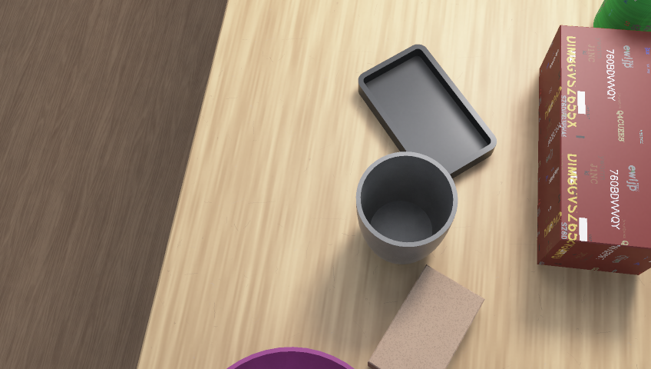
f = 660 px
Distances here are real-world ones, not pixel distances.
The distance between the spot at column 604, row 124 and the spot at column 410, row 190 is 15 cm.
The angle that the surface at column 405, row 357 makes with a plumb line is 90 deg.
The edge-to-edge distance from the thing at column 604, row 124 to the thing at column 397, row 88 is 4 cm.
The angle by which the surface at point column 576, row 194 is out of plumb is 90 deg.
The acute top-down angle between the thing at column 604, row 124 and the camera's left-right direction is 83 deg.
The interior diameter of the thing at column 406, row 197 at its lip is 7 cm.
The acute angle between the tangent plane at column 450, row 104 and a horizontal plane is 1 deg.
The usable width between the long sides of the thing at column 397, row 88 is 6 cm.
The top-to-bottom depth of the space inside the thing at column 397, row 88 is 1 cm.
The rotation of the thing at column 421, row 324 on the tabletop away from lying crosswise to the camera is 57 deg.
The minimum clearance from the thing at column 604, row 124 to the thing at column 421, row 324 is 6 cm.
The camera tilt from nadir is 22 deg.
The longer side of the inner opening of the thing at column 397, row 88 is 11 cm.
